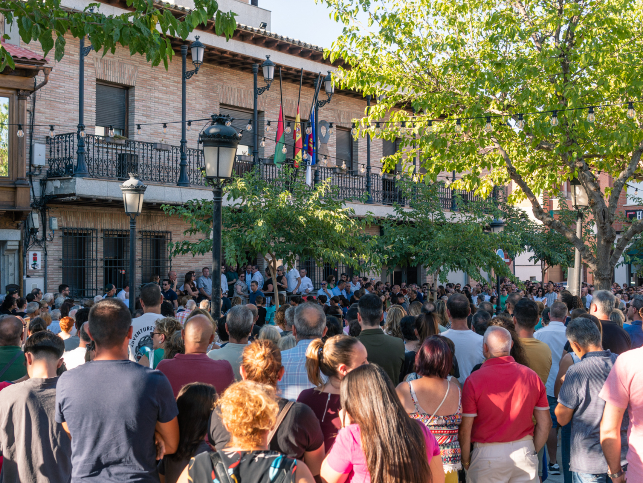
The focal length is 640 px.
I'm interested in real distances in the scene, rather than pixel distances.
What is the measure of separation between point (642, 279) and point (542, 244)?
12494mm

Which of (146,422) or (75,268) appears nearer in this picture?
(146,422)

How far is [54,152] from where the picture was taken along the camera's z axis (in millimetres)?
15012

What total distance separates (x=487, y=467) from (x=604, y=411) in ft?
2.68

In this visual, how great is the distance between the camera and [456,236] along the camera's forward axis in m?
16.7

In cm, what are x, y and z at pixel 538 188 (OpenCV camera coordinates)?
(497, -121, 1463)

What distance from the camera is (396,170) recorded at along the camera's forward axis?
21560 mm

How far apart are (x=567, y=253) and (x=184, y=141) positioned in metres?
17.4

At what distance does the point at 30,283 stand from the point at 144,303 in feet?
31.0

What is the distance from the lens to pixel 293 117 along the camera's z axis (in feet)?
66.9

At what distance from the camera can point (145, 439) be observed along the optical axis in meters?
3.31

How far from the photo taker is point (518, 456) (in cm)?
409

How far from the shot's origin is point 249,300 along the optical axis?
45.5 ft

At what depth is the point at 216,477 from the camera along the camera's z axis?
261 centimetres

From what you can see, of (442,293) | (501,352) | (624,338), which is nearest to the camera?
(501,352)

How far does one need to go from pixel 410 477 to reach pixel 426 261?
14281 millimetres

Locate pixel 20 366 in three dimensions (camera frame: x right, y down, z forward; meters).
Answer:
(-2.31, 0.96, 4.99)

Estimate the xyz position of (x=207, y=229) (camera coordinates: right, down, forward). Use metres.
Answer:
(-2.05, -0.21, 11.63)

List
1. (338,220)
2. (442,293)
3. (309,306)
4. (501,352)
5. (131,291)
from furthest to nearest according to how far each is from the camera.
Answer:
(442,293), (338,220), (131,291), (309,306), (501,352)

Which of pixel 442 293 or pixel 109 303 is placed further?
pixel 442 293

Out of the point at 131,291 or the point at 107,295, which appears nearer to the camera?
the point at 131,291

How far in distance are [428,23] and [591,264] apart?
19.2ft

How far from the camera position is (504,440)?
410 centimetres
